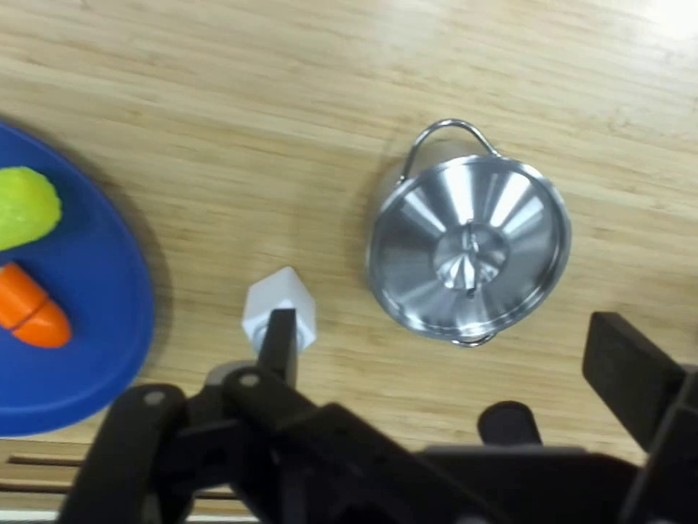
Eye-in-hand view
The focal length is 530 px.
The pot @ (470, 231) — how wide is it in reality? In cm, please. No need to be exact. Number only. 12
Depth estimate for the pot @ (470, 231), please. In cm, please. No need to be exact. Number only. 31
